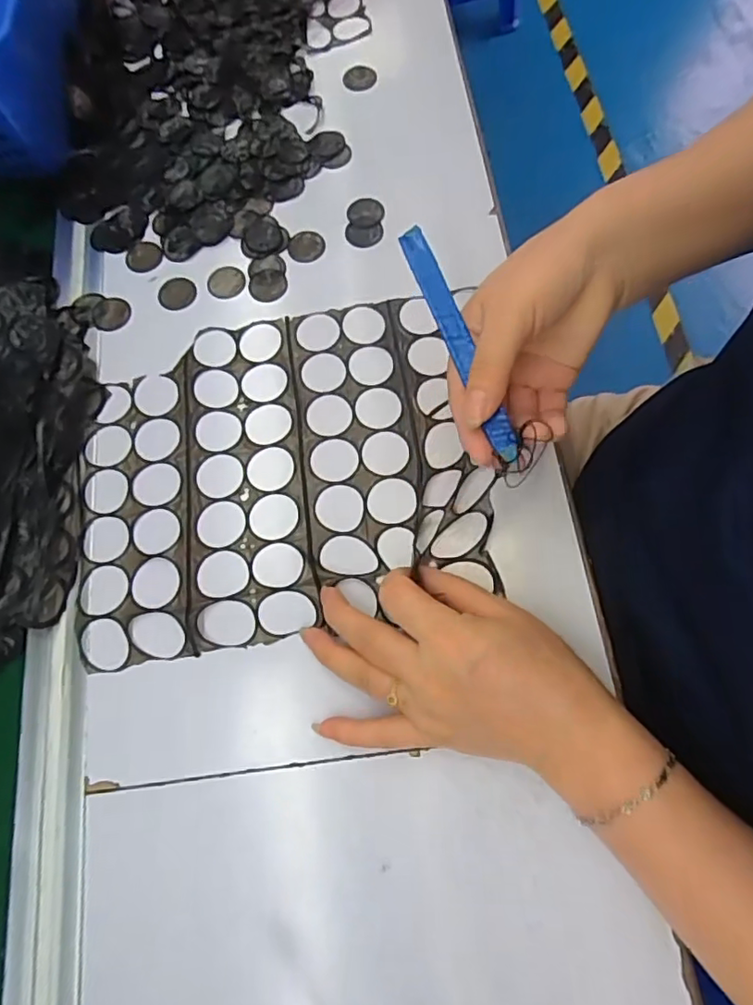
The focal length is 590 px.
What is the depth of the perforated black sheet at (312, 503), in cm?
38.0
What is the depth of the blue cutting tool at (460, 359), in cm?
31.7
